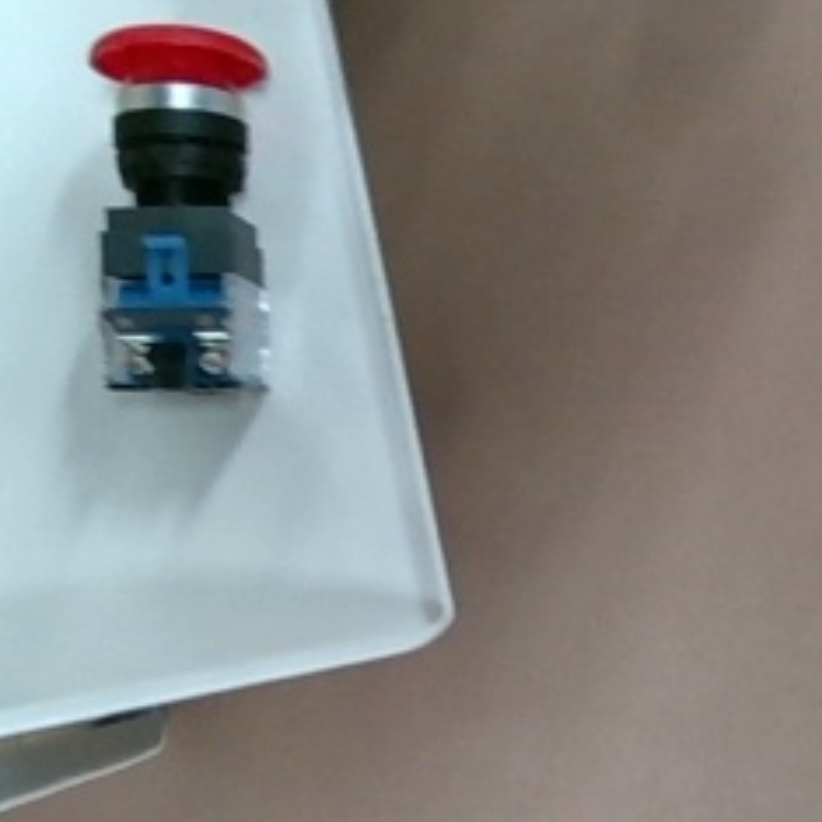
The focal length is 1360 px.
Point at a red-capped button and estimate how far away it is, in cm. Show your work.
Pixel: (134, 54)
Opposite edges: (92, 49), (263, 61)
Apparent size = sqrt((263 - 92)^2 + (61 - 49)^2) = 171 px
Real size ≈ 3.7 cm
Distance from the camera = focal length * real size / apparent size = 1360 * 3.7 / 171 = 29.4 cm
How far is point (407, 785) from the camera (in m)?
0.468
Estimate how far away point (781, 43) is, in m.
0.487
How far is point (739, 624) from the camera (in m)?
0.476
